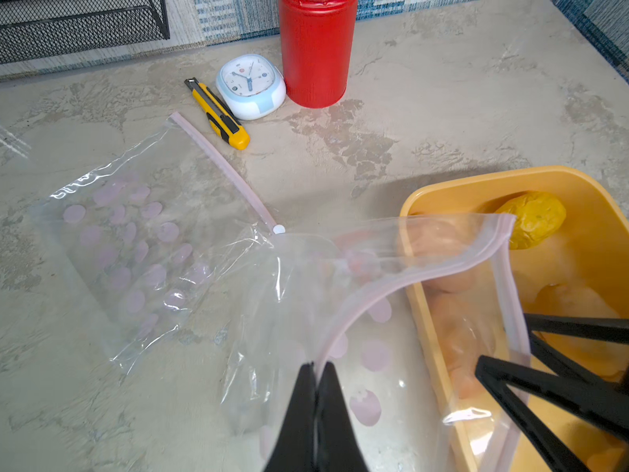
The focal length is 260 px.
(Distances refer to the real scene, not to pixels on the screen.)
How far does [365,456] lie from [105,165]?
0.480 meters

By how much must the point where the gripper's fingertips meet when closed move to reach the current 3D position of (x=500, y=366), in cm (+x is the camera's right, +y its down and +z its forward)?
(10.3, 2.0, 5.0)

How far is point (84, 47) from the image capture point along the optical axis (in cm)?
35.3

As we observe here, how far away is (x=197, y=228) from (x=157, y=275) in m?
0.070

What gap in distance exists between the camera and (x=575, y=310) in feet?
0.864

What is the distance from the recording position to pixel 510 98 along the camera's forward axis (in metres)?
0.442

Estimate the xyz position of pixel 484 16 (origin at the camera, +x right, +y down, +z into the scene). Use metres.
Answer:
(0.345, -0.416, 0.519)

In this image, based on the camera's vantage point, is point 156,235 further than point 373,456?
Yes

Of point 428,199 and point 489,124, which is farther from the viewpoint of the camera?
point 489,124

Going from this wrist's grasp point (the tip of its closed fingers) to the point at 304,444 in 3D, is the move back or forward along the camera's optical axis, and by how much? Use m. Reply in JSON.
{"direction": "back", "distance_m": 0.033}

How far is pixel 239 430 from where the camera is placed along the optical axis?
27.5 cm

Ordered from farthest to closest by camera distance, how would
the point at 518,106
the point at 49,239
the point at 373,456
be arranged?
the point at 518,106 > the point at 49,239 > the point at 373,456

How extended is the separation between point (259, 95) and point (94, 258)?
30.1 centimetres

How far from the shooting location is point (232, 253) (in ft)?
1.113

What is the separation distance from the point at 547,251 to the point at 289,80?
16.86 inches

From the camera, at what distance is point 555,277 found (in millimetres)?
328

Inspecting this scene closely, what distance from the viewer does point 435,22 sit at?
1.674 ft

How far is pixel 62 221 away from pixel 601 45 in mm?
1008

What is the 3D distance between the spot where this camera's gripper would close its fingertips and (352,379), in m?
0.218

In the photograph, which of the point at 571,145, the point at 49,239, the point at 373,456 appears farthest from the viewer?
the point at 571,145

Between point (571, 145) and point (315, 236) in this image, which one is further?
point (571, 145)

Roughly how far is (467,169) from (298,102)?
28.1cm

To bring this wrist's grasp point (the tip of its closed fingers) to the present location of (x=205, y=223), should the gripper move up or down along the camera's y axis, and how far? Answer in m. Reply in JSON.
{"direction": "up", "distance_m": 0.064}

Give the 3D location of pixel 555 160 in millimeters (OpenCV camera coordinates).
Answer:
(370, -109, 398)

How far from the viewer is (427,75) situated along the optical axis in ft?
1.502

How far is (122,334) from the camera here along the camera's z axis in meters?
0.305

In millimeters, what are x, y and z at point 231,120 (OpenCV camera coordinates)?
(-125, -165, 396)
